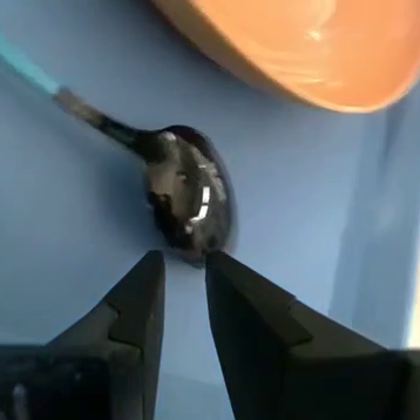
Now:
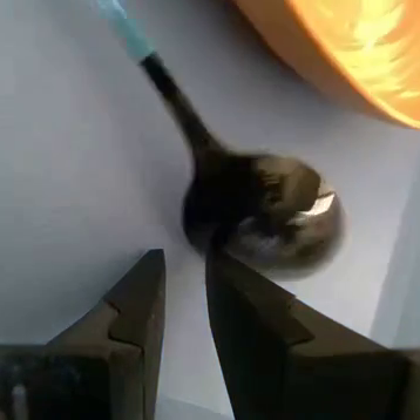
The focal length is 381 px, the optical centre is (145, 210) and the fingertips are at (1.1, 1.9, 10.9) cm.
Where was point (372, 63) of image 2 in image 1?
[297, 59]
